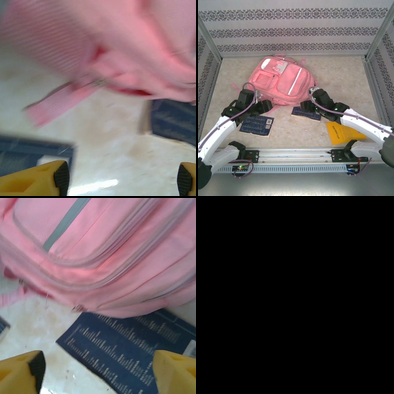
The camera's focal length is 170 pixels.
Q: Q: how far are the fingertips from the loose strap at (x=54, y=103)?
A: 15 cm.
